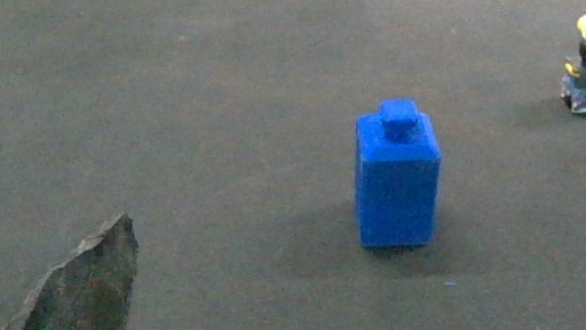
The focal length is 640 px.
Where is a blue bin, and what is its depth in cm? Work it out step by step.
Location: (399, 158)
Edges: (357, 172), (438, 172)
Apparent span = 438 - 357 = 81 px
Real span ~ 4.7 cm
Depth = focal length * real span / apparent span = 640 * 4.7 / 81 = 37.1 cm
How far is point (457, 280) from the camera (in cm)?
37.4
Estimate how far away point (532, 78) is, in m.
0.580
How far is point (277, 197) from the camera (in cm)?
43.8
